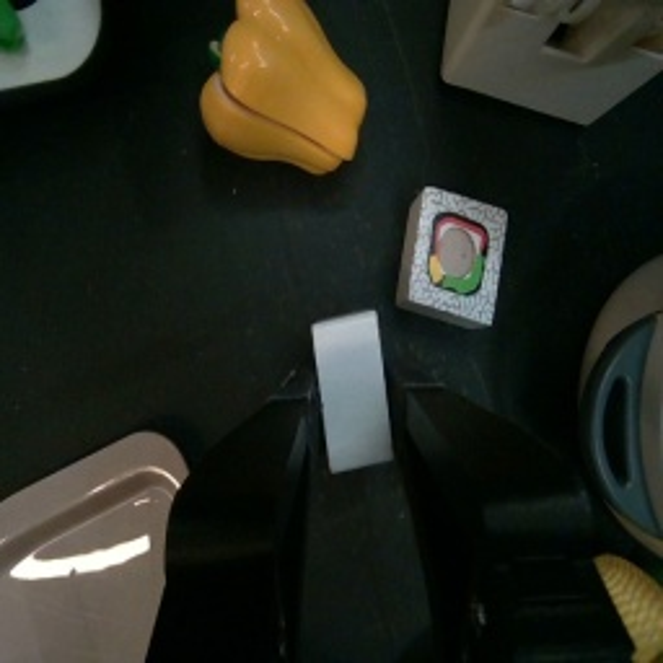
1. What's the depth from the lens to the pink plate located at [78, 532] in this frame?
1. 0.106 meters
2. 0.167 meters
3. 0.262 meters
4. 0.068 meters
2. 0.167 meters
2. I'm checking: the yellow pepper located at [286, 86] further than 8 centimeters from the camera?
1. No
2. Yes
2. Yes
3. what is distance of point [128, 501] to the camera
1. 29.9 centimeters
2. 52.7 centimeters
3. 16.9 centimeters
3. 16.9 centimeters
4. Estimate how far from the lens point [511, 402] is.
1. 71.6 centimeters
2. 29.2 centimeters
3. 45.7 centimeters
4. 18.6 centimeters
4. 18.6 centimeters
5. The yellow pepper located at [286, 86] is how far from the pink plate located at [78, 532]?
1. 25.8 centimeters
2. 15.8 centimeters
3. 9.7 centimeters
2. 15.8 centimeters
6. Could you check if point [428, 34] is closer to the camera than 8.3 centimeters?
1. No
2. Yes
1. No
